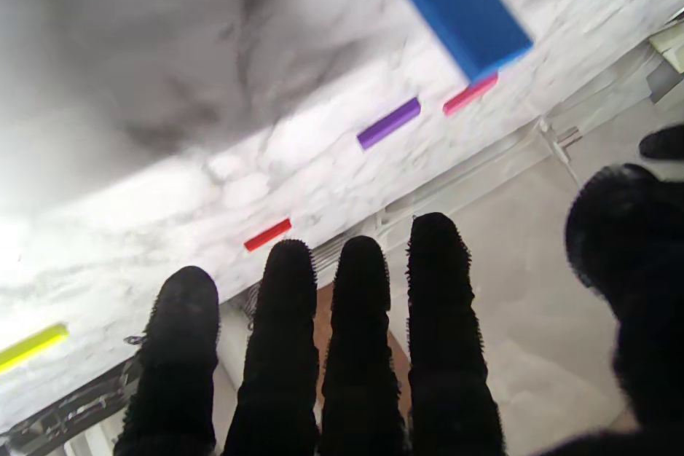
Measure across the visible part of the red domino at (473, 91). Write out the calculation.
True size ~ 4.6 cm
Endpoints: (443, 112), (498, 75)
Apparent size = sqrt((498 - 443)**2 + (112 - 75)**2) = 66 px
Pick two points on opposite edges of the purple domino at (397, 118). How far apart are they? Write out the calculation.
True size ~ 4.4 cm
Endpoints: (360, 144), (420, 103)
Apparent size = sqrt((420 - 360)**2 + (144 - 103)**2) = 73 px
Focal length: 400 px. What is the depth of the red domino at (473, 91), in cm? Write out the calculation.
Distance from the camera = focal length * true size / apparent size = 400 * 4.6 / 66 = 27.9 cm
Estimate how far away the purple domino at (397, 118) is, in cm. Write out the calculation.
Distance from the camera = focal length * true size / apparent size = 400 * 4.4 / 73 = 24.1 cm
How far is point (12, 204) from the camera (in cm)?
11.1
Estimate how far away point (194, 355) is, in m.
0.10
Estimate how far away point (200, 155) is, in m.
0.15
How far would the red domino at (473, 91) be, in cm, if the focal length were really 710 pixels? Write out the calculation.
Distance from the camera = focal length * true size / apparent size = 710 * 4.6 / 66 = 49.5 cm
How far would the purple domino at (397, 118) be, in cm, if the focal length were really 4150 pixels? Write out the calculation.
Distance from the camera = focal length * true size / apparent size = 4150 * 4.4 / 73 = 250.1 cm
